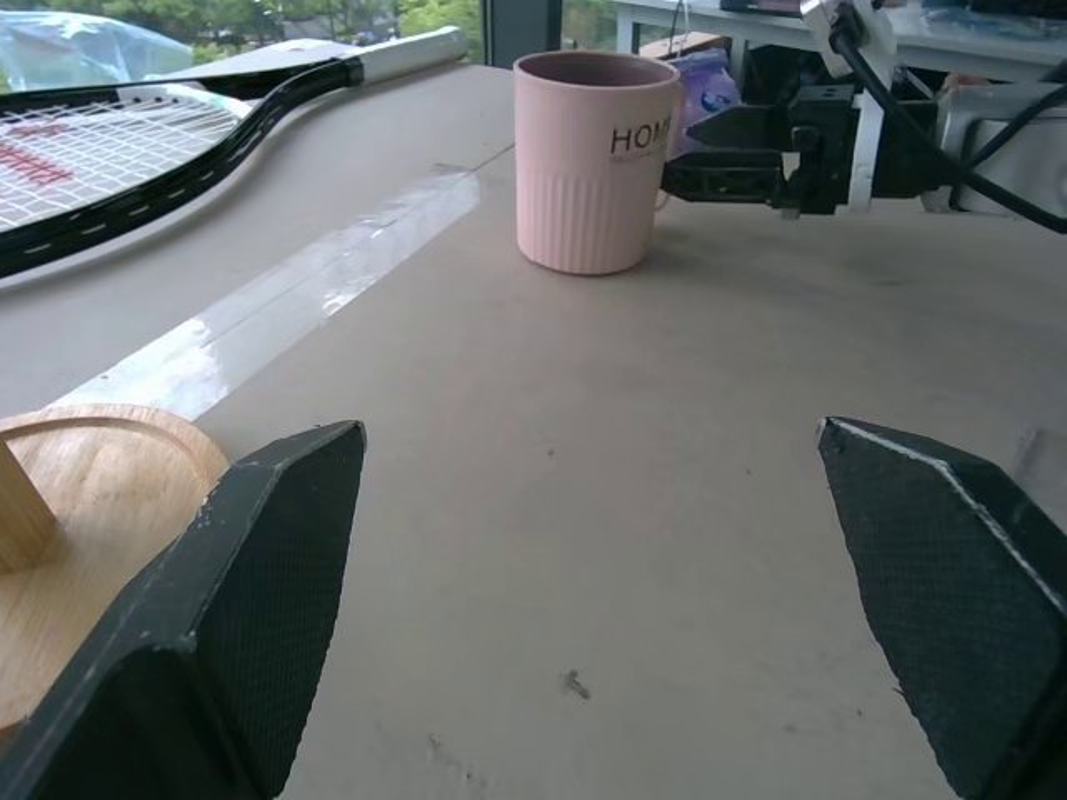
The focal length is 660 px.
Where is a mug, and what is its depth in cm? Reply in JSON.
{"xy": [597, 115], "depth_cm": 30.7}
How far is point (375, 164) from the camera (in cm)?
49.8
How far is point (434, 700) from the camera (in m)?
0.174
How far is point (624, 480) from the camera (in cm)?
23.8
